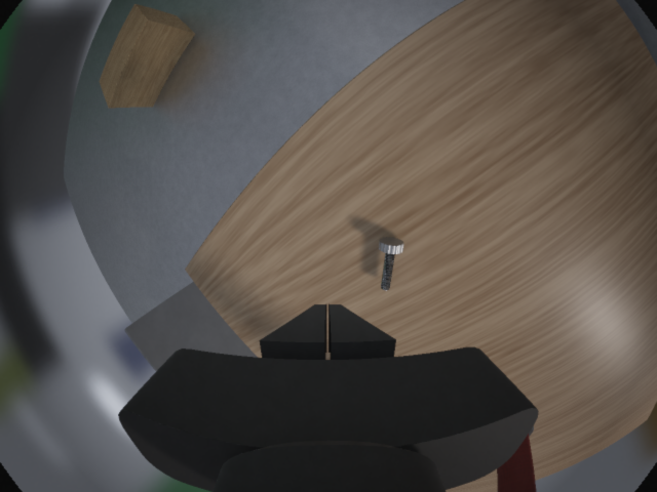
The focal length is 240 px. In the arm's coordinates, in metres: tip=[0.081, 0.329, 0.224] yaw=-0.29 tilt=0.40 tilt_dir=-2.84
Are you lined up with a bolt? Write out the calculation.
Bolt: pixel (389, 248)
Going straight down, the gripper lands at: (370, 238)
Gap right in the image ≈ 0.023 m
Gap up in the image ≈ 0.001 m
Image right, in the arm's axes = (cos(yaw), sin(yaw)) = (cos(-0.29), sin(-0.29)) = (0.958, -0.286)
Image up, in the arm's axes = (-sin(yaw), cos(yaw)) = (0.286, 0.958)
Move = gap right × image right + gap up × image up = 0.023 × (0.958, -0.286) + 0.001 × (0.286, 0.958) = (0.022, -0.006) m
New position = tip + move = (0.081, 0.329) + (0.022, -0.006) = (0.103, 0.323) m
Length of the move = √(0.022² + (-0.006)²) = 0.023 m
Lined up (within 0.02 m)? 0.023 ≥ 0.02, so no
